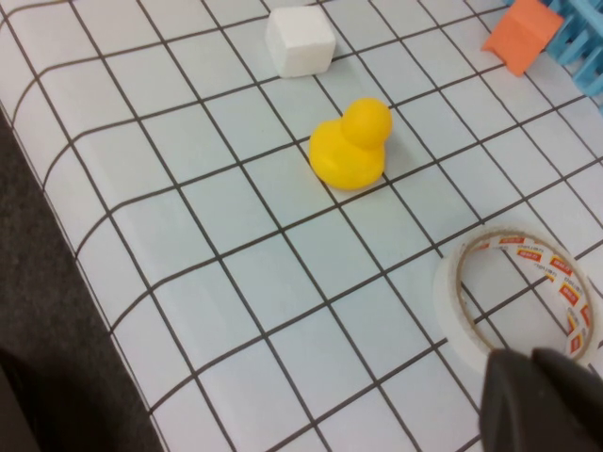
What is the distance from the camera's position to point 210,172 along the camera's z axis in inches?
12.93

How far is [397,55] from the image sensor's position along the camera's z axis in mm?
406

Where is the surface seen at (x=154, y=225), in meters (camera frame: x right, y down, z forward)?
(-0.075, -0.004, 0.306)

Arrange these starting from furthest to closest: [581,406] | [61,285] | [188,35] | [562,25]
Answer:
[61,285] > [562,25] > [188,35] > [581,406]

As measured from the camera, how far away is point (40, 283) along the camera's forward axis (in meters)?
1.124

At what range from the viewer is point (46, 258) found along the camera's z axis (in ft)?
3.765

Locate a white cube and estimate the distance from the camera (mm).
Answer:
(300, 40), 359 mm

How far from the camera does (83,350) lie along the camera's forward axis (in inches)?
42.59

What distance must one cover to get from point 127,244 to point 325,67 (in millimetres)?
178

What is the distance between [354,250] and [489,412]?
21.6 centimetres

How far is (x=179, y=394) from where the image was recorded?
0.907 ft

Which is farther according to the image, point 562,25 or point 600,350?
point 562,25

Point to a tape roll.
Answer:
[518,293]

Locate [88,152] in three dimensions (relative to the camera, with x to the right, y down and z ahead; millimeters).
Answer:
(-116, -45, 323)

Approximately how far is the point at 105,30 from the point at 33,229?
3.001 feet

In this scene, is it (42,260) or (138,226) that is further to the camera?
(42,260)

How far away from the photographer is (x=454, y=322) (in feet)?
1.001

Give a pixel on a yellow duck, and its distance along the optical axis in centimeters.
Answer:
[350,145], 32.9 centimeters

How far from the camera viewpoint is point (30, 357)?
105.8 centimetres

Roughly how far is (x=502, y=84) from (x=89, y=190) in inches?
11.62
